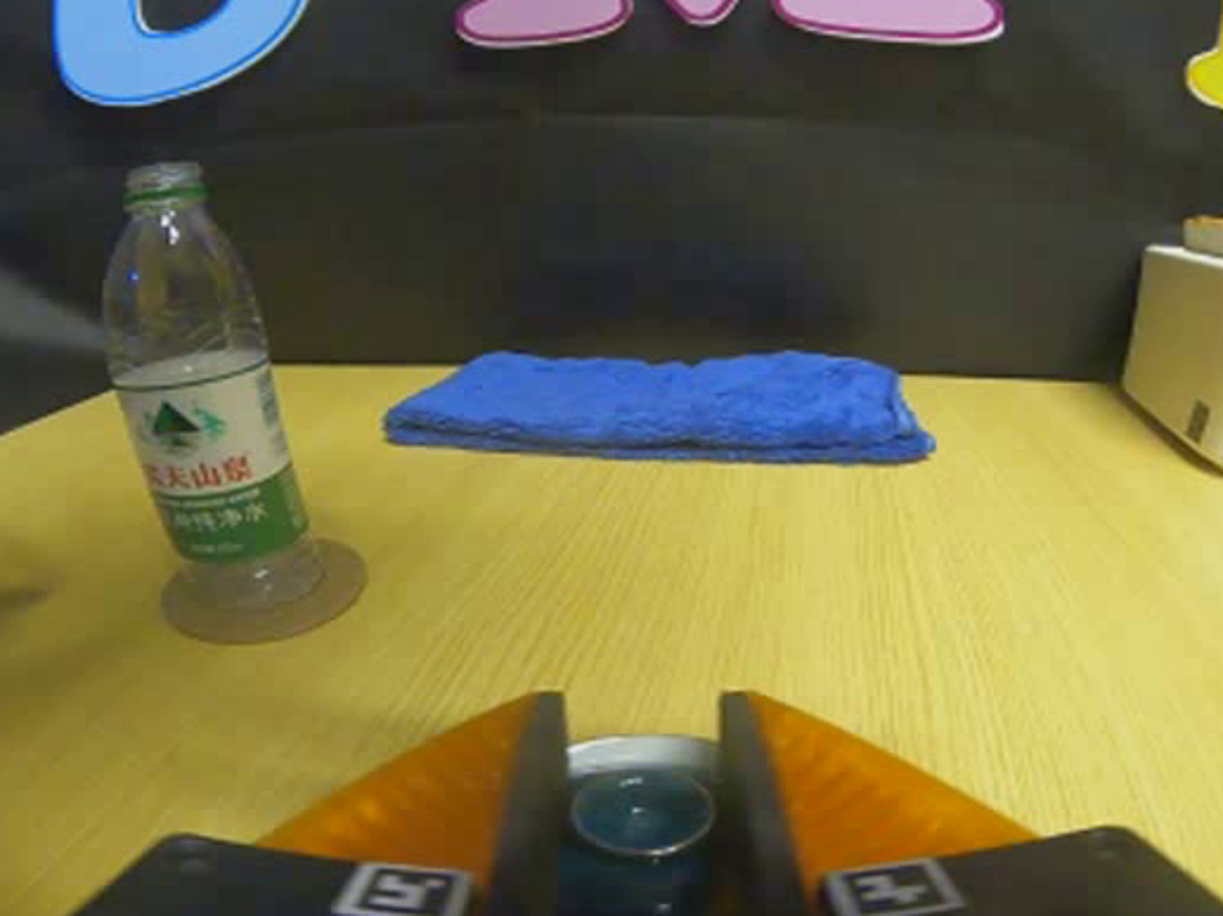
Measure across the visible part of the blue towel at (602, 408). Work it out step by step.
Actual span ≈ 37.3 cm
Edges: (393, 408), (907, 408)
Apparent span = 907 − 393 = 514 px
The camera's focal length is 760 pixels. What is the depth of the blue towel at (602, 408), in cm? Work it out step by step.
Depth = focal length × actual span ÷ apparent span = 760 × 37.3 ÷ 514 = 55.2 cm
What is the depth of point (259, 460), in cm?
28.0
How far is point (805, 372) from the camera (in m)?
0.592
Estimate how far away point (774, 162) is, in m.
0.535
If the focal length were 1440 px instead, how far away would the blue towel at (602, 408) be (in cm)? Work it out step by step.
Depth = focal length × actual span ÷ apparent span = 1440 × 37.3 ÷ 514 = 104.5 cm
